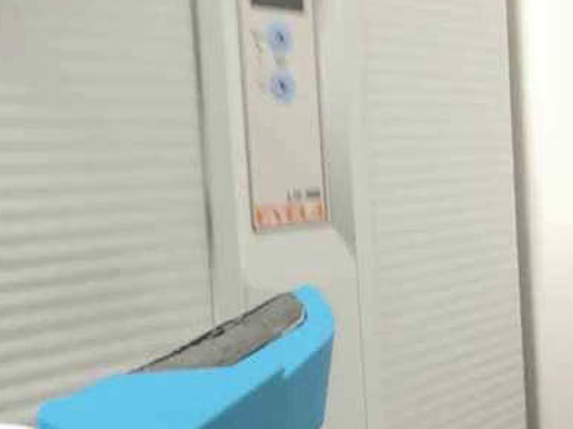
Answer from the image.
- Is the door at pixel 37,177 in excess of 7.2 cm from the lens? True or false?
- True.
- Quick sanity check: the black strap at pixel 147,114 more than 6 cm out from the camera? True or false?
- Not visible.
